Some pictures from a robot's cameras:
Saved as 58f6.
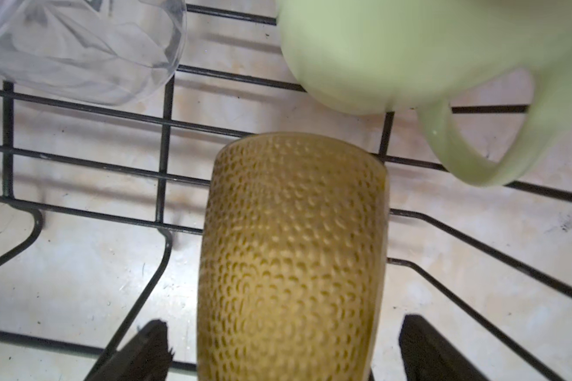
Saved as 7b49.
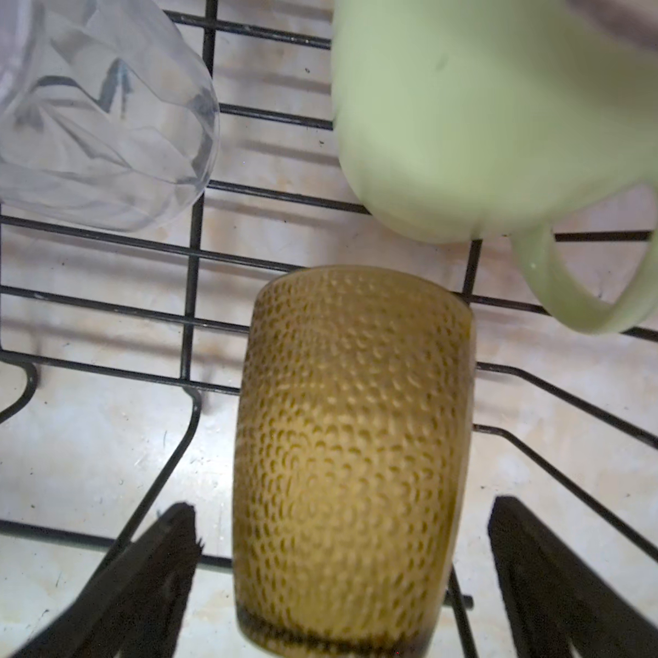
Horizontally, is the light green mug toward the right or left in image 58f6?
Right.
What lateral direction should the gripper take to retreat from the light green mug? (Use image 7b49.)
Left.
